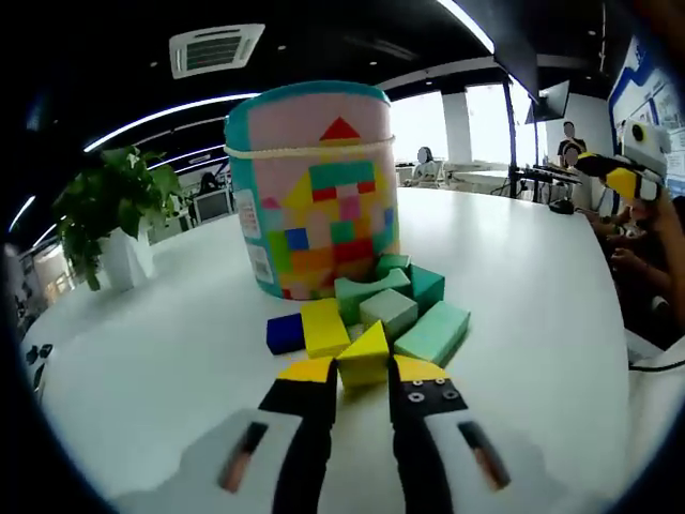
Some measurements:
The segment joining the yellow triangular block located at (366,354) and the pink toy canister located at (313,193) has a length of 5.1 inches.
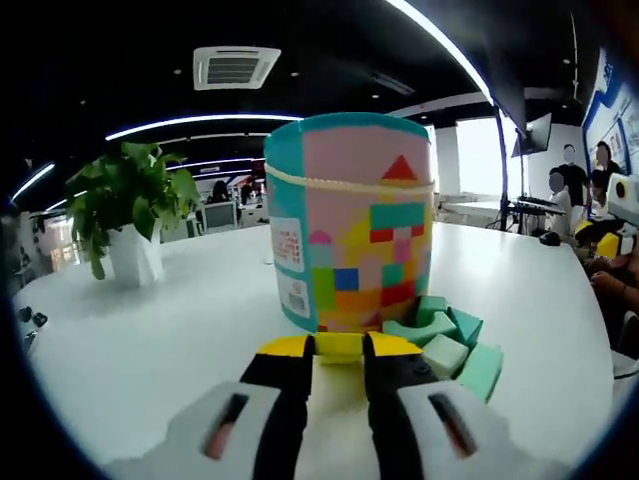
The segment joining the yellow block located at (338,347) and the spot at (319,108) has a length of 181.8 inches.
